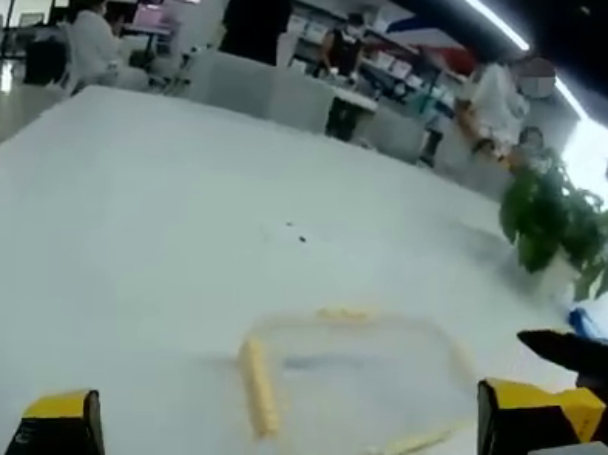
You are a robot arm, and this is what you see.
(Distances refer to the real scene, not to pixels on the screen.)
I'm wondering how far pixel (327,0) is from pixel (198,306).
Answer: 5.0 m
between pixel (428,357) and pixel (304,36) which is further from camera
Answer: Pixel (304,36)
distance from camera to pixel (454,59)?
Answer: 4.3 m
